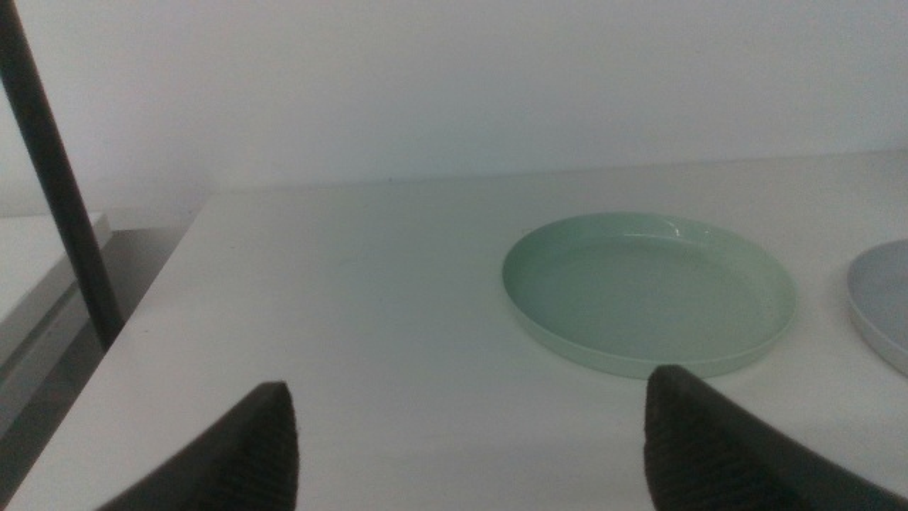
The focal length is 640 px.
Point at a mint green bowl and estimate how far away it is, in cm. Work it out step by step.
Location: (651, 290)
Edges: (508, 295), (795, 295)
Span in the image = 795 - 508 = 287 px
Physical span ≈ 17.9 cm
Distance = focal length · physical span / span in the image = 640 · 17.9 / 287 = 39.9 cm
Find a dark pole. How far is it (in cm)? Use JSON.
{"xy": [58, 169], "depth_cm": 36.9}
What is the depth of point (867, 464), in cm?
30.0
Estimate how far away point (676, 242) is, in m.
0.49
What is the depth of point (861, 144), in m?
0.63
